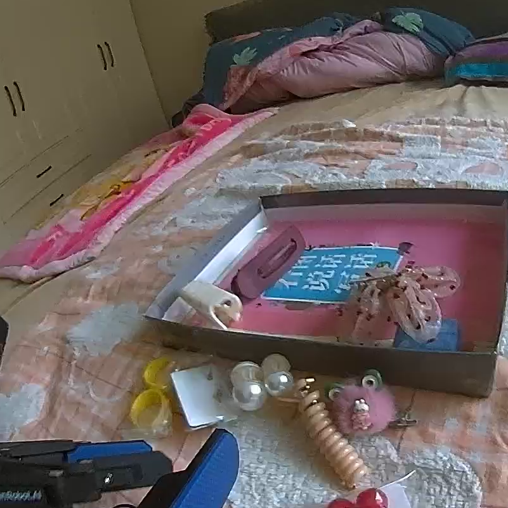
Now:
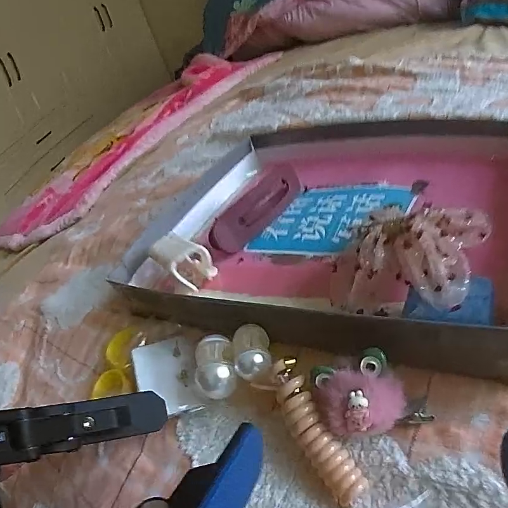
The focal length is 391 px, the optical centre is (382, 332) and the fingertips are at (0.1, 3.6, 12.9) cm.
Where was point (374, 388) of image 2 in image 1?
[373, 398]
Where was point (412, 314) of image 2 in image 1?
[400, 345]
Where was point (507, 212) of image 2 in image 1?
[474, 267]
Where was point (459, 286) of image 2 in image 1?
[433, 325]
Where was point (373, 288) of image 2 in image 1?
[370, 328]
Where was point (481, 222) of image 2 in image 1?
[451, 277]
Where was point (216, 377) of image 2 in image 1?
[250, 393]
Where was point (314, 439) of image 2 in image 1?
[328, 437]
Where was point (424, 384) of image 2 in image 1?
[409, 397]
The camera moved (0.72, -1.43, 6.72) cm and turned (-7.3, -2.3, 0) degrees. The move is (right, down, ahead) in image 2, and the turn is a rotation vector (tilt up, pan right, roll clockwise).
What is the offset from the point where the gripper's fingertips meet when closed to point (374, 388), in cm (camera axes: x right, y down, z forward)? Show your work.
Same point in image 1: (373, 398)
Lens distortion: small
Without the rotation = (373, 398) rotated by (7.3, 2.3, 0) degrees = (389, 348)
Parallax in y = 348 - 388 = -40 px
Pixels from centre = 348 - 332 = 16 px
Depth = (focal length × move down - pixels from centre × move ahead) / parallax = (391 × (-1.43) - 16 × 6.72) / (-40) = (-559.13 - 107.52) / (-40) = -666.65 / (-40) = 16.7 cm
Right of the camera = (x - centre x) × depth / focal length = (374 - 382) × 16.7 / 391 = -0.3 cm
Down from the camera = (y - centre y) × depth / focal length = (388 - 332) × 16.7 / 391 = 2.4 cm
From the fingertips = (right, down, depth) - fingertips = (-0.3, 2.4, 16.7) - (0.1, 3.6, 12.9) = (-0.4, -1.2, 3.8) cm
Between the fingers? no
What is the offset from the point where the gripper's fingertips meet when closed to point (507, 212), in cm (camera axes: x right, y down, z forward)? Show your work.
Same point in image 1: (474, 267)
Lens distortion: too large to triangulate
Depth by eye ≈ 25.4 cm
Right of the camera ≈ 8.7 cm
Down from the camera ≈ -8.4 cm
From the fingertips = (right, down, depth) - fingertips = (8.7, -8.4, 25.4) - (0.1, 3.6, 12.9) = (8.6, -12.0, 12.5) cm
Between the fingers? no
